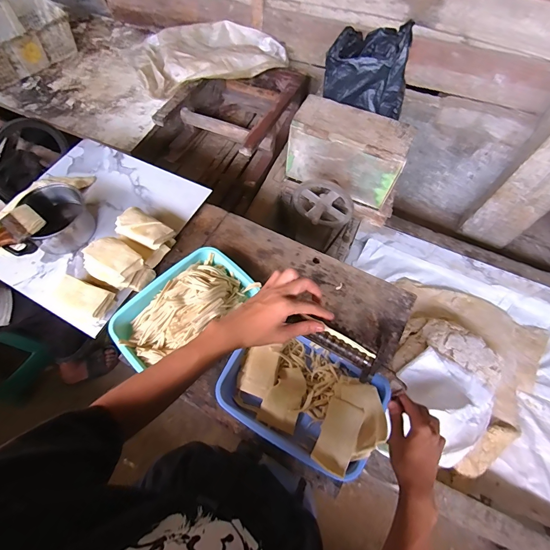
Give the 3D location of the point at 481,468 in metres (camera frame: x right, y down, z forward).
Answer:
(0.800, 0.753, 1.306)

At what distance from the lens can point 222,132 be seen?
1.397m

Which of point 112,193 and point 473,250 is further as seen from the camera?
point 473,250

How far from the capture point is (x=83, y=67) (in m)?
1.570

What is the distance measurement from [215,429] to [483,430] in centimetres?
106.9

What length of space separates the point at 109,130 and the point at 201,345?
1.286 meters

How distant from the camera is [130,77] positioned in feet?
4.900

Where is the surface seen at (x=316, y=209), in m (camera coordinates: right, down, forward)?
(0.135, -0.217, 1.096)

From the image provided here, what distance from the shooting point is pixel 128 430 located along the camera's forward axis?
42.3cm

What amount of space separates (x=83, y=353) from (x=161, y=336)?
0.991 meters

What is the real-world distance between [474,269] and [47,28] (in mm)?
2291

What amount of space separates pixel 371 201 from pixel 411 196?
42.64 inches

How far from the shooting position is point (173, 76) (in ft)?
4.722

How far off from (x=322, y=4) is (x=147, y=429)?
1.925 m

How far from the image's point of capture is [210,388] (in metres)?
0.685

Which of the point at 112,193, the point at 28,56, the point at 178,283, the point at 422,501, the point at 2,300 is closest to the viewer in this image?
the point at 422,501

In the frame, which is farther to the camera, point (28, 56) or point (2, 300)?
point (28, 56)

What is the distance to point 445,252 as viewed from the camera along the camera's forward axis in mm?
1670

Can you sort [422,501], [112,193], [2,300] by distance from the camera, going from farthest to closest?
[2,300] > [112,193] > [422,501]

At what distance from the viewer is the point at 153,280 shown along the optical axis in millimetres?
768

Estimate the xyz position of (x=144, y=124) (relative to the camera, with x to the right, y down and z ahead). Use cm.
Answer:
(-56.2, -64.6, 139.5)

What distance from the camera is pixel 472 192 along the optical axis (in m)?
1.807

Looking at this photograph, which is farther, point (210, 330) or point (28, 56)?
point (28, 56)
